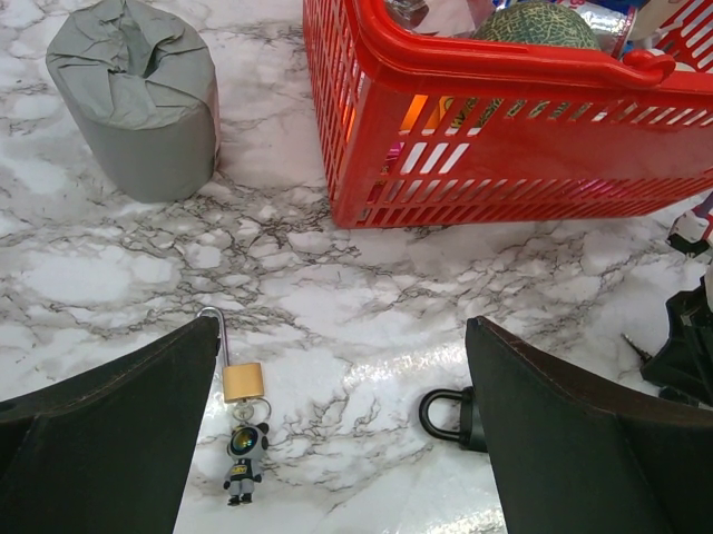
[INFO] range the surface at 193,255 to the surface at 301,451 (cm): 19
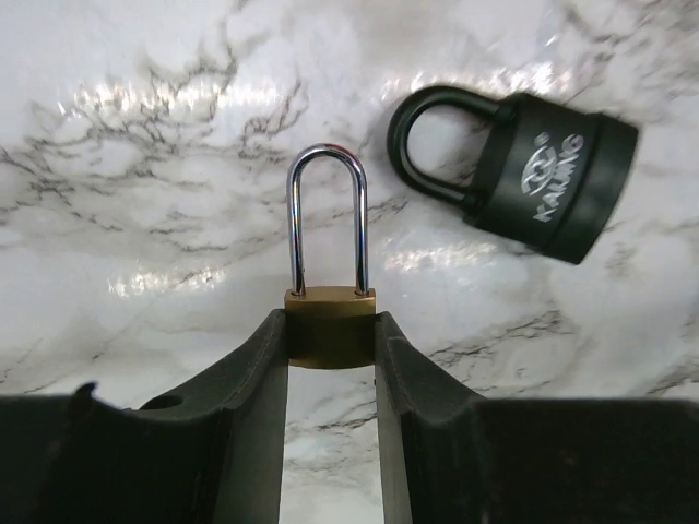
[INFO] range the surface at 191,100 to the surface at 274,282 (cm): 8
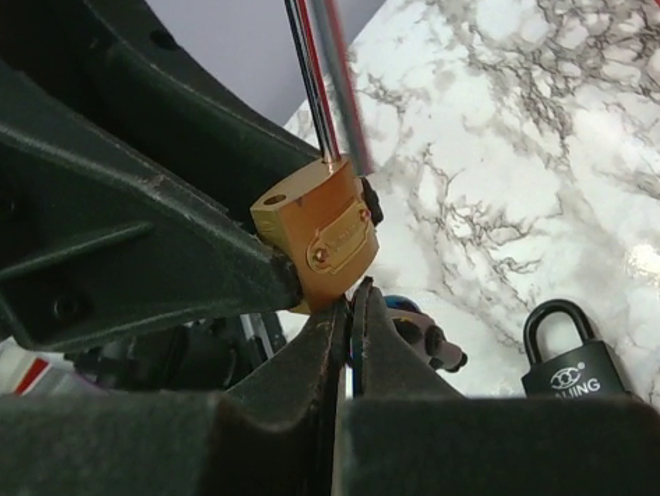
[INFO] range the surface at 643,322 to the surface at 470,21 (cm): 34
